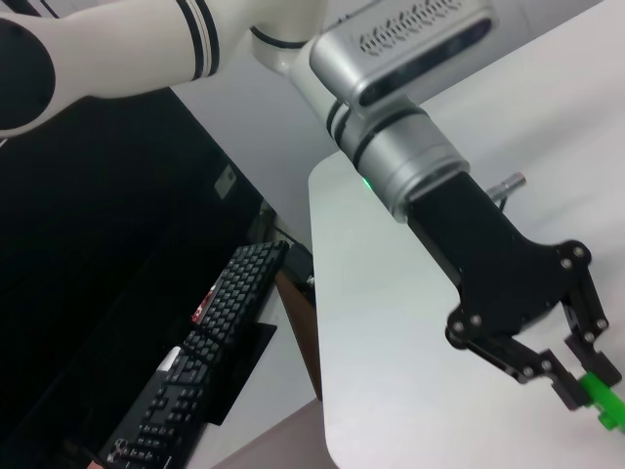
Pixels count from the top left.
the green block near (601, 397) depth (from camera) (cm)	32.0
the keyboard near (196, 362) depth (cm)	89.4
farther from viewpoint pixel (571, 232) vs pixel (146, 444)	pixel (146, 444)
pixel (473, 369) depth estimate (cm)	41.9
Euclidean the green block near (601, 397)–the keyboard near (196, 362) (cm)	67.3
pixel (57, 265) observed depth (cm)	69.9
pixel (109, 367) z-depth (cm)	76.3
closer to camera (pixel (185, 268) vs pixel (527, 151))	pixel (527, 151)
